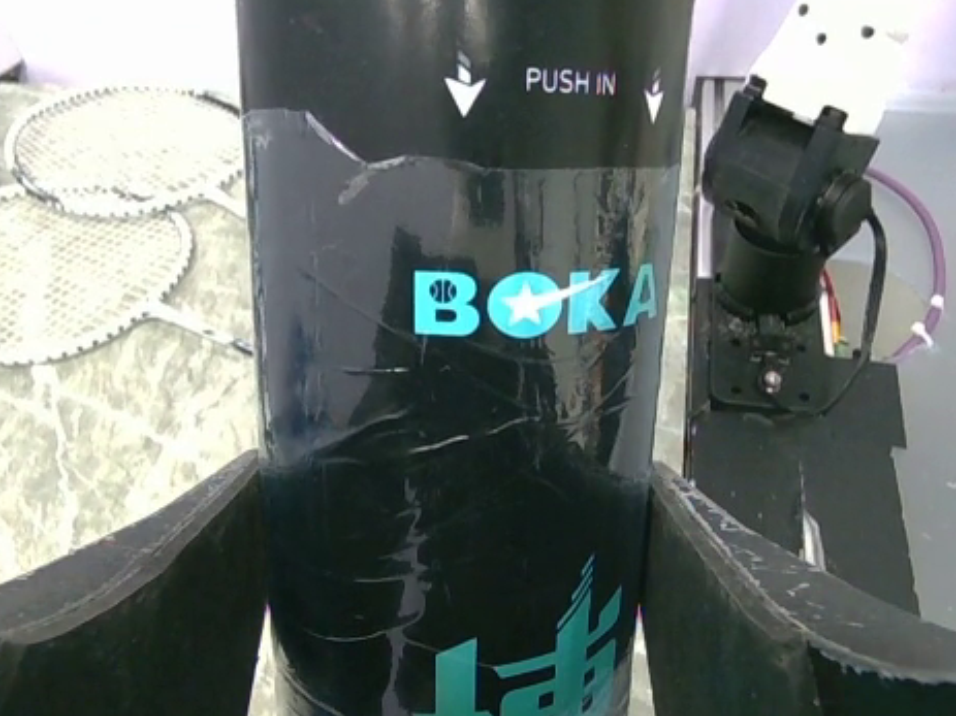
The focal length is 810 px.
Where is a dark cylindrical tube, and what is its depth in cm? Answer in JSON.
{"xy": [463, 85], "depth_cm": 9.0}
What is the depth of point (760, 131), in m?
0.43
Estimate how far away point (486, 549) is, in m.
0.11
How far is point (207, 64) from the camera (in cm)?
81.0
